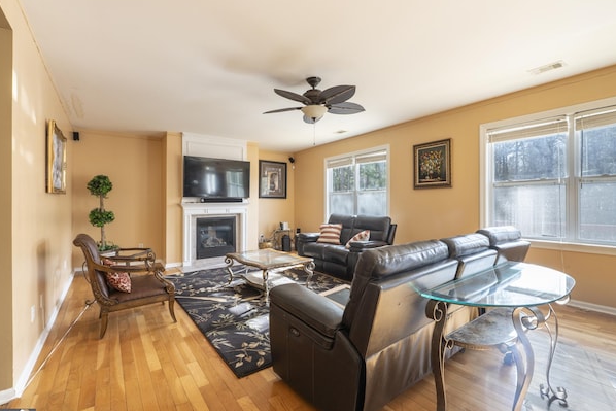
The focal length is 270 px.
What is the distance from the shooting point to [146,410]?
160 centimetres

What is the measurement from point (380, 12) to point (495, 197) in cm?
310

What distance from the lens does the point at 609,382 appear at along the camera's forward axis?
194 centimetres

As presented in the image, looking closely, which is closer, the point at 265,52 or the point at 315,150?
the point at 265,52

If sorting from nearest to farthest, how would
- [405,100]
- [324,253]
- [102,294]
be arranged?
[102,294] < [405,100] < [324,253]

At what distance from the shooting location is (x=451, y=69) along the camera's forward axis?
2994mm

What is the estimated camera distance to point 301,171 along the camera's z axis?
23.9 ft

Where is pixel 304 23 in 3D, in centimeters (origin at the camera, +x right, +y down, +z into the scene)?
(-3, -145, 219)

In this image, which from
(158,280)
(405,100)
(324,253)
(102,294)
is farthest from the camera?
(324,253)

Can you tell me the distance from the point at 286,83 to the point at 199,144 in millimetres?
3004

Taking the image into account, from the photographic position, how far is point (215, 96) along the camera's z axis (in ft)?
11.7

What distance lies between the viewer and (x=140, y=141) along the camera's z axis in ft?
18.0

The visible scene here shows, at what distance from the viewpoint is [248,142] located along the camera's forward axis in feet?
20.2

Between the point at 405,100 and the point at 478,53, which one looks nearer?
the point at 478,53

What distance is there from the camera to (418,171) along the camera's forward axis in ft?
15.5

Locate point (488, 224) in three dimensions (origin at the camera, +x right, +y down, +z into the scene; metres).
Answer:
(2.56, 0.27, 3.93)

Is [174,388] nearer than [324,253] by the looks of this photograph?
Yes

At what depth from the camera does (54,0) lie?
1868 mm

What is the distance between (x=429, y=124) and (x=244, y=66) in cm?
318

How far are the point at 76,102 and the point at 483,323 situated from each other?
5204mm

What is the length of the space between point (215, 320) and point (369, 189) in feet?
13.0

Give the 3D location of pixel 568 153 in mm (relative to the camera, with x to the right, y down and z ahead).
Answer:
(3081, -608, 3334)

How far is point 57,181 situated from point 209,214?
280 centimetres
